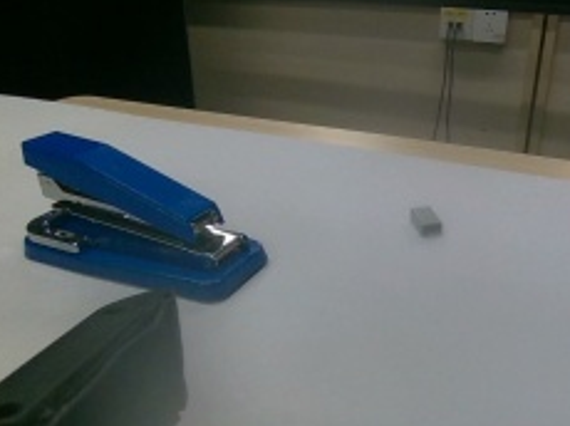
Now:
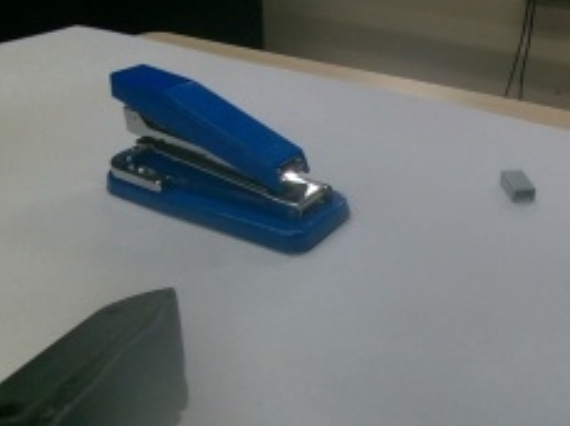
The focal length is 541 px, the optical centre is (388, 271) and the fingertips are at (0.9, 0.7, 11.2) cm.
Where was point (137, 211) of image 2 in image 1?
[55, 273]
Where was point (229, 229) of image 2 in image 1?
[147, 283]
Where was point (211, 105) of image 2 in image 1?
[124, 166]
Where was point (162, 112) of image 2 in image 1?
[76, 176]
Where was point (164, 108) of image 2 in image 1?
[78, 172]
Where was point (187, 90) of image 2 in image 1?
[99, 154]
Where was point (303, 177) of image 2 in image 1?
[219, 228]
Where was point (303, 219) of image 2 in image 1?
[220, 268]
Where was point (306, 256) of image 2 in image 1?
[225, 302]
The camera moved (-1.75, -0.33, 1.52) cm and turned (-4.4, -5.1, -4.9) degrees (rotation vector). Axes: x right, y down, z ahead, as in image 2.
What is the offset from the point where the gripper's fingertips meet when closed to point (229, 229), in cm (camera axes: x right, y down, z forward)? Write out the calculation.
Match in image 1: (147, 283)
Lens distortion: small
With the camera's turn undone = (147, 283) rotated by (4.4, 5.1, 4.9) degrees = (204, 224)
Shift in x = 204 − 229 = -25 px
Pixels from centre = 204 − 388 = -184 px
Depth = (focal length × move right − pixels from centre × move ahead) ÷ shift = (541 × (-1.75) − (-184) × 1.52) ÷ (-25) = (-946.75 − (-279.68)) ÷ (-25) = -667.07 ÷ (-25) = 26.7 cm
Right of the camera = (x − centre x) × depth ÷ focal length = (229 − 388) × 26.7 ÷ 541 = -7.8 cm
Down from the camera = (y − centre y) × depth ÷ focal length = (229 − 271) × 26.7 ÷ 541 = -2.1 cm
From the fingertips = (right, down, depth) − fingertips = (-7.8, -2.1, 26.7) − (0.9, 0.7, 11.2) = (-8.7, -2.8, 15.5) cm
Between the fingers? no
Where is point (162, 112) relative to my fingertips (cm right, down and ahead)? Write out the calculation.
Match in image 1: (76, 176)
Lens distortion: small, but the parallax is too slight for a reliable depth
Depth by eye ≈ 26.4 cm
Right of the camera = (x − centre x) × depth ÷ focal length = (162 − 388) × 26.4 ÷ 541 = -11.0 cm
Down from the camera = (y − centre y) × depth ÷ focal length = (112 − 271) × 26.4 ÷ 541 = -7.8 cm
From the fingertips = (right, down, depth) − fingertips = (-11.0, -7.8, 26.4) − (0.9, 0.7, 11.2) = (-11.9, -8.5, 15.2) cm
Between the fingers? no
